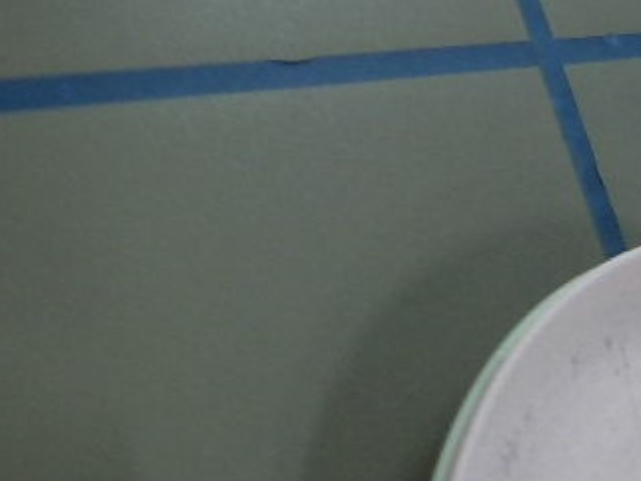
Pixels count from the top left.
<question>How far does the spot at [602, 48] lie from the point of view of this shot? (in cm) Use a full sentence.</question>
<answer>Measured from the camera, the spot at [602, 48] is 33.2 cm away.</answer>
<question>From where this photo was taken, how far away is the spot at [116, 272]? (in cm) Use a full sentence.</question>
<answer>The spot at [116, 272] appears at a camera distance of 25.4 cm.</answer>
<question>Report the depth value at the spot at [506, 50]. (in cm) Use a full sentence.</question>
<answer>Seen from the camera, the spot at [506, 50] lies at a depth of 31.8 cm.</answer>
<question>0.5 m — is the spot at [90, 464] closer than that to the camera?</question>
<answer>yes</answer>
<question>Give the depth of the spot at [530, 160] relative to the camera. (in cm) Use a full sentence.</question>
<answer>Seen from the camera, the spot at [530, 160] lies at a depth of 30.9 cm.</answer>
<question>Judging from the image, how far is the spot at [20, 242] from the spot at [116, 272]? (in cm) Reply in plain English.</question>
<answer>Straight-line distance, the spot at [20, 242] to the spot at [116, 272]: 2.6 cm.</answer>
